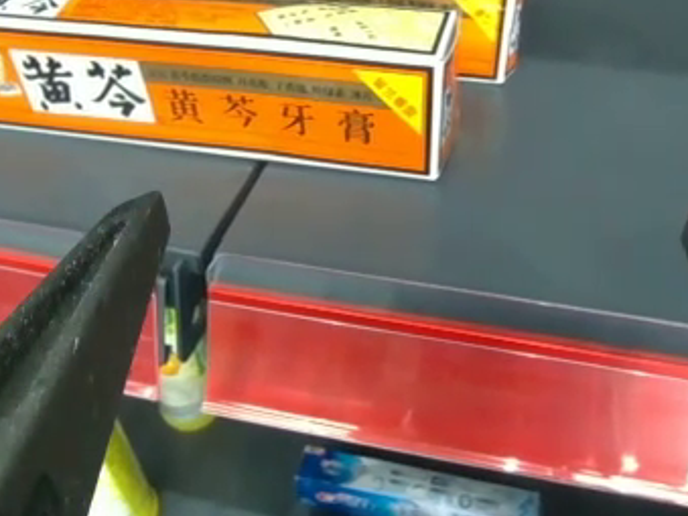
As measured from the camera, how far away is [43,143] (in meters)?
0.255

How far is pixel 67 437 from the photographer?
90 mm

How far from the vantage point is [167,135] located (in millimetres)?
247

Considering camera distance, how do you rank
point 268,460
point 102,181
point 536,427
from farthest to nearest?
point 268,460 > point 102,181 > point 536,427

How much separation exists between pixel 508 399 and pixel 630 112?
138 mm

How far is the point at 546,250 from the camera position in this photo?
7.96 inches

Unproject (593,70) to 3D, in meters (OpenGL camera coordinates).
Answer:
(0.108, 0.081, -0.284)

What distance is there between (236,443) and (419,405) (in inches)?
18.21

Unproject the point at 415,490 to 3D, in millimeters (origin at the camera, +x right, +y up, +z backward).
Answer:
(59, -191, -547)

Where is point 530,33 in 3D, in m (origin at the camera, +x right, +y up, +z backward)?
(0.088, 0.105, -0.310)

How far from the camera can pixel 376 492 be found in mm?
550

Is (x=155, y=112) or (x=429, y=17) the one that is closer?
(x=429, y=17)

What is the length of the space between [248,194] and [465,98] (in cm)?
9.9

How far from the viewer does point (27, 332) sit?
94 mm

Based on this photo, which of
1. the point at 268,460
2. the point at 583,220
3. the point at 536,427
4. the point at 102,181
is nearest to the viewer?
the point at 536,427

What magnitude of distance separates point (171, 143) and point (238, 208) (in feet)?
0.135

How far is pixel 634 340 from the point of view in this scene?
179mm

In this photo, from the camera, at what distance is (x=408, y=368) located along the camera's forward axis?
0.191 metres

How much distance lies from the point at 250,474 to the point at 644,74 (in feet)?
1.540

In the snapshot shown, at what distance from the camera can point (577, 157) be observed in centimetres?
23.8

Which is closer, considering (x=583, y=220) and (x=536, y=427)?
(x=536, y=427)

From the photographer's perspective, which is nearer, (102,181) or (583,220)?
(583,220)

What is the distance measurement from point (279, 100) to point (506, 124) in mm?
90
